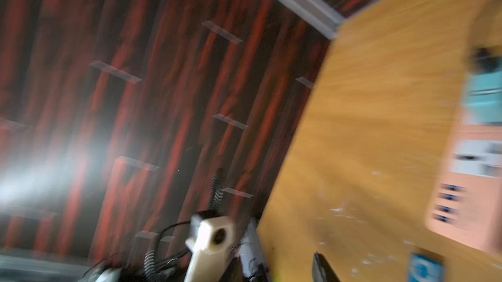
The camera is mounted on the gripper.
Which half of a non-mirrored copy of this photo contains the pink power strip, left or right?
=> right
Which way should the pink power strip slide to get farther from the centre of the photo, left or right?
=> right
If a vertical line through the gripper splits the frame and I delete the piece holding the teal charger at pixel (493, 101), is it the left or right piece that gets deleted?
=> right
